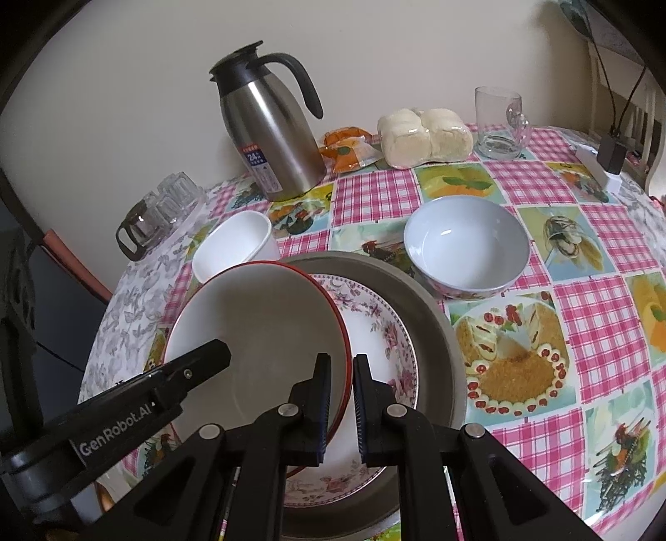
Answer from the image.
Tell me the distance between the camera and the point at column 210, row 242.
12.2 in.
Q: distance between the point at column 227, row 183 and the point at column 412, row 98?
19.0 in.
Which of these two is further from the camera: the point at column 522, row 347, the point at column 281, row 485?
The point at column 522, row 347.
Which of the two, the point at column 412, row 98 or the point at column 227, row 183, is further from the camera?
The point at column 227, row 183.
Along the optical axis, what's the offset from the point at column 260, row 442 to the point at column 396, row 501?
1.7 in.
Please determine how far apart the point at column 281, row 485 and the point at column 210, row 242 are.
12.8 in.
